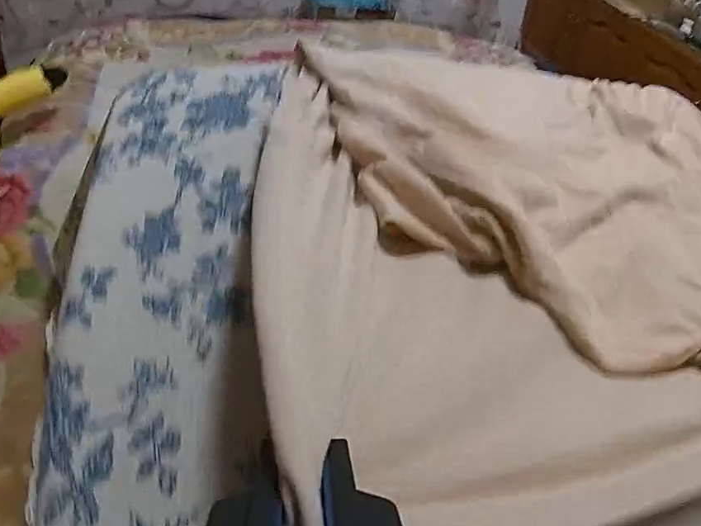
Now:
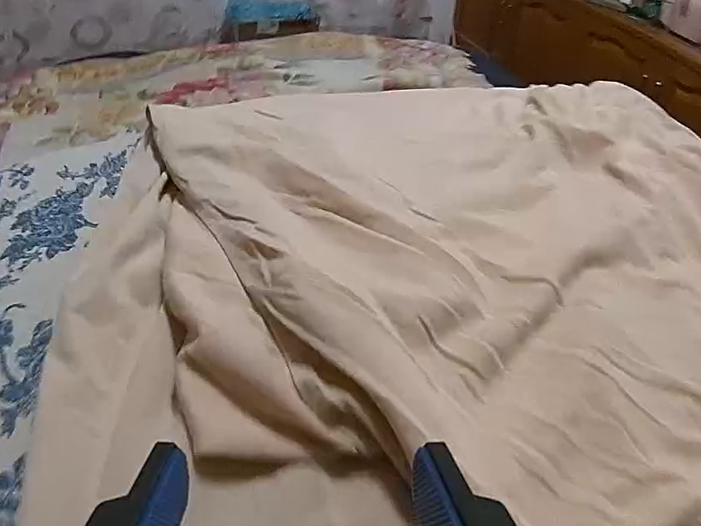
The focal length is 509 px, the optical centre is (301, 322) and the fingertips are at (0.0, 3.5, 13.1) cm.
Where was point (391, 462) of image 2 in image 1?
[512, 263]
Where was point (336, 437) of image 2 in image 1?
[475, 241]
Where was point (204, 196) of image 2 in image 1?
[363, 102]
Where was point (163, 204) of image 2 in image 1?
[329, 105]
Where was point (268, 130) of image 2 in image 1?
[402, 73]
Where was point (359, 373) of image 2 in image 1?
[495, 203]
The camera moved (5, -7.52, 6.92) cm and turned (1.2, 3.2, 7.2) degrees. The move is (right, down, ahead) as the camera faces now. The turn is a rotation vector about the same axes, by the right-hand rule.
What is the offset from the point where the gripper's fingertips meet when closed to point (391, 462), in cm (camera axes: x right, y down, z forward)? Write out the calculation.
In image 1: (512, 263)
Lens distortion: large, but it mostly cancels out here
With the camera's turn undone = (512, 263) rotated by (-1.2, -3.2, -7.2) degrees = (471, 251)
Parallax in y = 251 - 462 = -211 px
Pixels from centre = 251 - 322 = -71 px
Depth = (focal length × move down - pixels from centre × move ahead) / parallax = (509 × (-7.52) - (-71) × 6.92) / (-211) = (-3827.68 - (-491.32)) / (-211) = -3336.36 / (-211) = 15.8 cm
Right of the camera ≈ 2.9 cm
Down from the camera ≈ 4.5 cm
From the fingertips = (right, down, depth) - fingertips = (2.9, 4.5, 15.8) - (0.0, 3.5, 13.1) = (2.9, 1.0, 2.7) cm
Between the fingers? no
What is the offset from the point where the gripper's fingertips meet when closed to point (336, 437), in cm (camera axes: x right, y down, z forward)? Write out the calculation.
In image 1: (475, 241)
Lens distortion: small
With the camera's turn undone = (475, 241) rotated by (-1.2, -3.2, -7.2) degrees = (433, 234)
Parallax in y = 234 - 437 = -203 px
Pixels from centre = 234 - 322 = -88 px
Depth = (focal length × move down - pixels from centre × move ahead) / parallax = (509 × (-7.52) - (-88) × 6.92) / (-203) = (-3827.68 - (-608.96)) / (-203) = -3218.72 / (-203) = 15.9 cm
Right of the camera = (x - centre x) × depth / focal length = (336 - 301) × 15.9 / 509 = 1.1 cm
Down from the camera = (y - centre y) × depth / focal length = (437 - 322) × 15.9 / 509 = 3.6 cm
From the fingertips = (right, down, depth) - fingertips = (1.1, 3.6, 15.9) - (0.0, 3.5, 13.1) = (1.1, 0.1, 2.8) cm
Between the fingers? no
